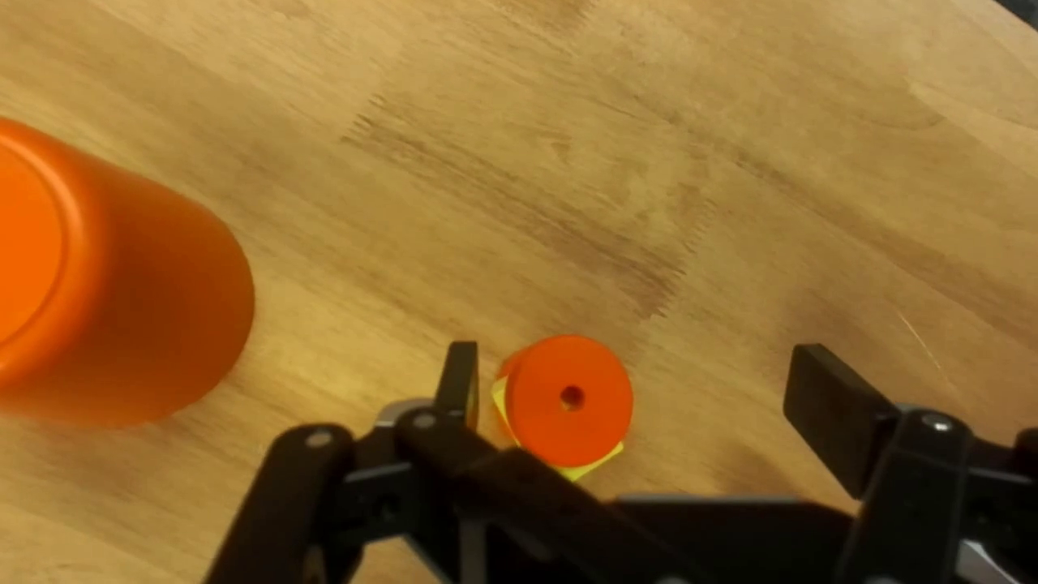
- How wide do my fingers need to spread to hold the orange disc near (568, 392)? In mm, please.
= 36
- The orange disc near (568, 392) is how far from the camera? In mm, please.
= 169
